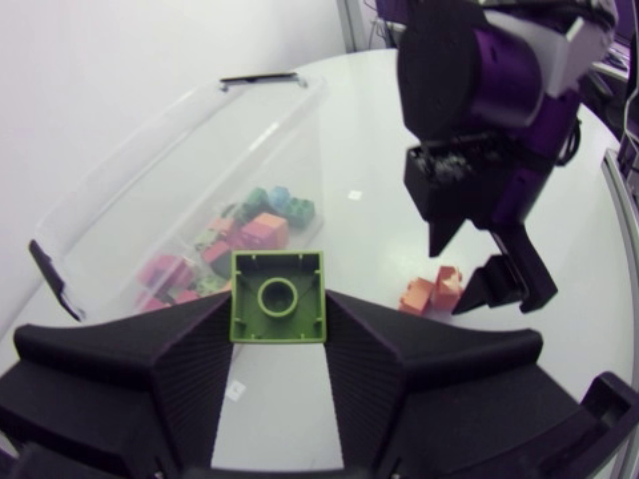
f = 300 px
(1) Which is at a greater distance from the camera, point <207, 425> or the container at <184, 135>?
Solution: container at <184, 135>
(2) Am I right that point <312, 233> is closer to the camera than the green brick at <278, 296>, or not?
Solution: no
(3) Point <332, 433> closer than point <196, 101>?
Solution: yes
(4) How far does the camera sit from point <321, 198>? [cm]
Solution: 35.4
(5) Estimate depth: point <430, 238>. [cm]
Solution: 27.2
